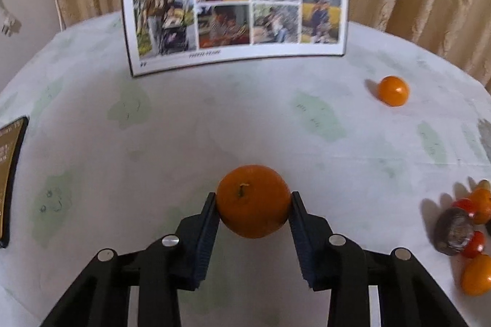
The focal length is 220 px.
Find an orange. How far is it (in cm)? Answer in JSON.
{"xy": [252, 197], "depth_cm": 10.0}
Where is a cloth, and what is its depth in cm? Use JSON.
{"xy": [132, 156], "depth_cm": 15.8}
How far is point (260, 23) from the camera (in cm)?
24.0
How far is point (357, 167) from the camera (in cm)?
17.1
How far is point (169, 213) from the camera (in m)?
0.134
